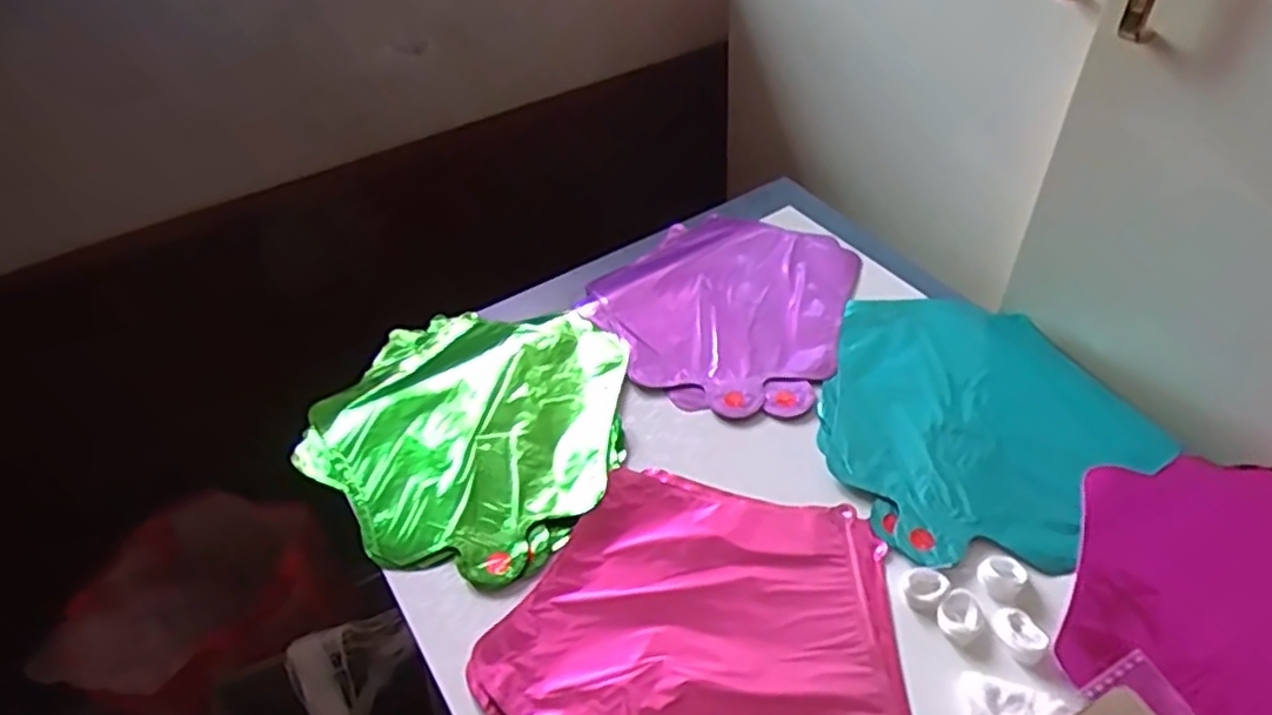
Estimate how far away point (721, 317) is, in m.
0.655
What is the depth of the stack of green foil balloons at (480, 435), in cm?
58.5
